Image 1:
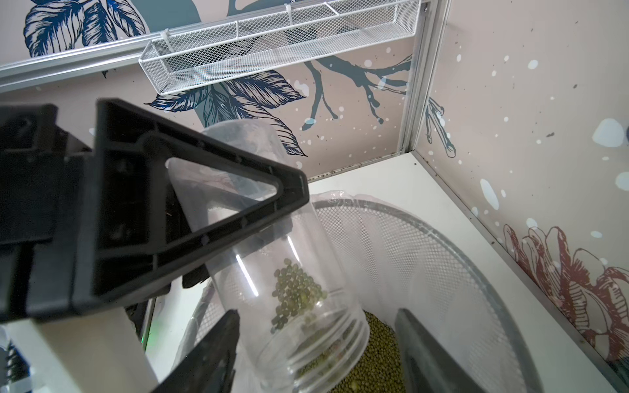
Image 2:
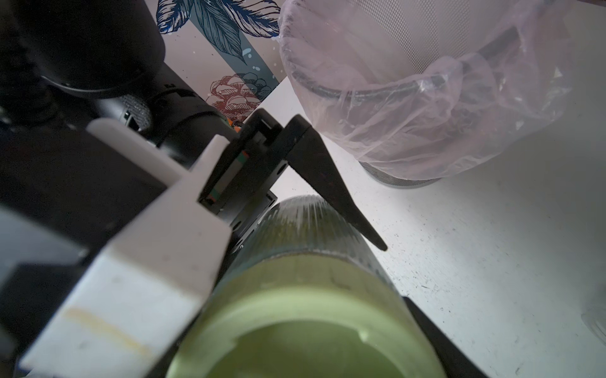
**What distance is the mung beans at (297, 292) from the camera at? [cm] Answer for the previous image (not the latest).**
10.0 centimeters

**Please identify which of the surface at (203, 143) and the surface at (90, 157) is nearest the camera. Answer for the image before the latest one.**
the surface at (90, 157)

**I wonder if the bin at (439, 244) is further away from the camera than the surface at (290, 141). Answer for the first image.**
no

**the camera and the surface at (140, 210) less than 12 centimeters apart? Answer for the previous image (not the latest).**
yes

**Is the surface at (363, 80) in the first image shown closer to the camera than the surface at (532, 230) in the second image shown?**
no

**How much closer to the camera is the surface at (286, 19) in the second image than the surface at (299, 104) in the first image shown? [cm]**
29.7 centimeters

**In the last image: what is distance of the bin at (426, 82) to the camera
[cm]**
14.6 centimeters

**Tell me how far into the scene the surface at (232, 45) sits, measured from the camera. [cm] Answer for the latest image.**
58.5 centimeters

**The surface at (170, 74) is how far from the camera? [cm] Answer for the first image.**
38.0 centimeters

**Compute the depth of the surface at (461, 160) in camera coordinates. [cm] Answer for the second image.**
20.5 centimeters

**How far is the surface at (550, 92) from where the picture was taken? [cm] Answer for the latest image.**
14.2 centimeters

